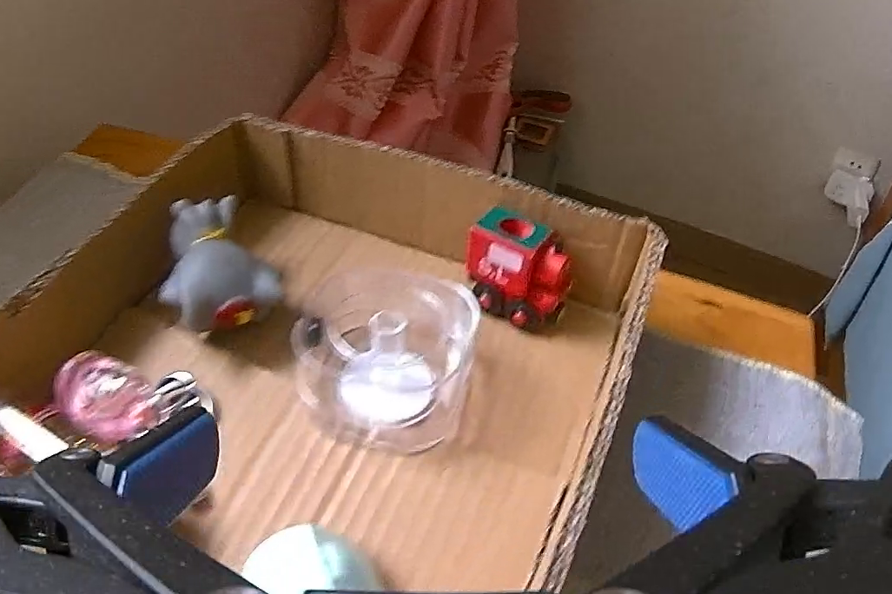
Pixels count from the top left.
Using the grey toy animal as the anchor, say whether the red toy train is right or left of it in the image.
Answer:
right
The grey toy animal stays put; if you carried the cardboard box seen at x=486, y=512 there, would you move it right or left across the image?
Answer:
left
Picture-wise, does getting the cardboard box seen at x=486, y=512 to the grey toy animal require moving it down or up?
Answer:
up
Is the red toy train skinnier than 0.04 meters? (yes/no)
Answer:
no
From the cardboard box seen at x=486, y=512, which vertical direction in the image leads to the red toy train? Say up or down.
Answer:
up
